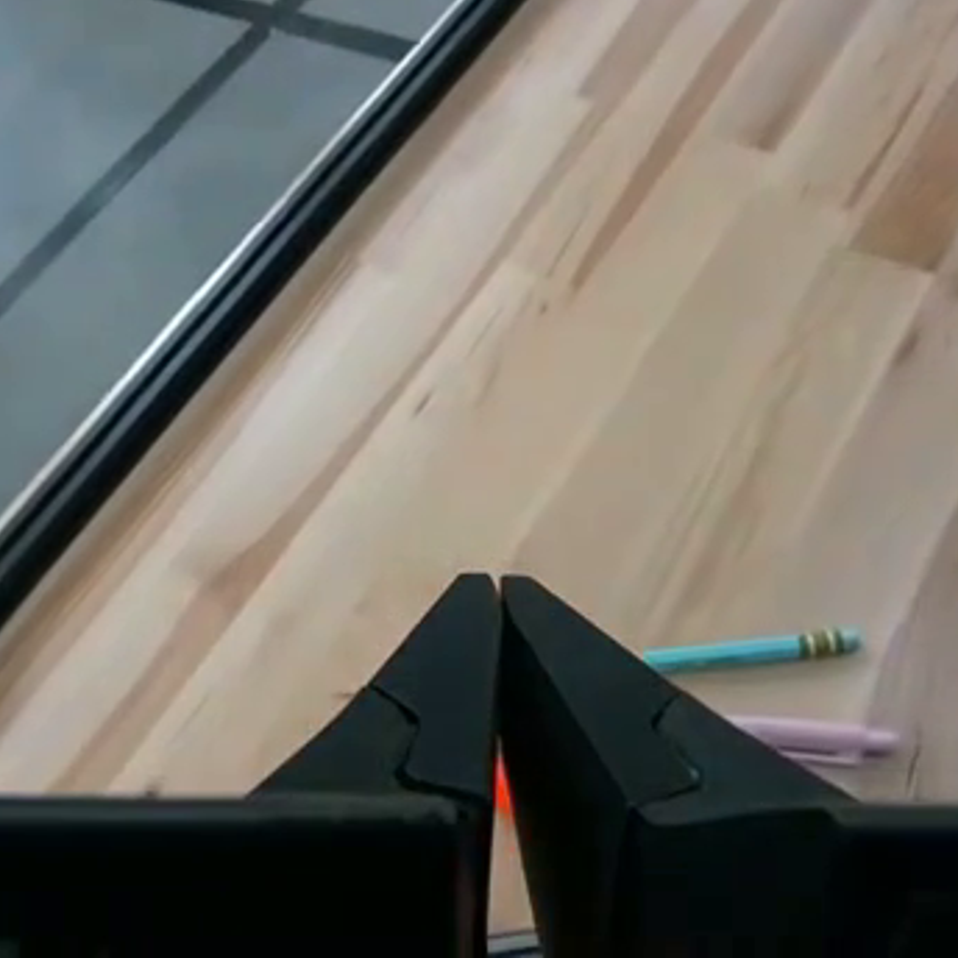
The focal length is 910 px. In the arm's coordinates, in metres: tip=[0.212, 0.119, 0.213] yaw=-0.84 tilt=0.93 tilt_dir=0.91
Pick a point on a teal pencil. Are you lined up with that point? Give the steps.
Teal pencil: at (831, 641)
Spot straight below the gripper: (620, 884)
Error right in the picture ~ 0.083 m
Error up in the picture ~ 0.076 m
Picture right, in the arm's axes = (cos(yaw), sin(yaw)) = (cos(-0.84), sin(-0.84)) = (0.667, -0.745)
Picture up, in the arm's axes = (-sin(yaw), cos(yaw)) = (0.745, 0.667)
Move = error right * picture right + error up * picture up = 0.083 * (0.667, -0.745) + 0.076 * (0.745, 0.667) = (0.112, -0.011) m
Target = tip + move = (0.212, 0.119) + (0.112, -0.011) = (0.324, 0.108) m
Distance to move = sqrt(0.112**2 + (-0.011)**2) = 0.113 m
Lined up (within 0.02 m)? 0.113 >= 0.02, so no
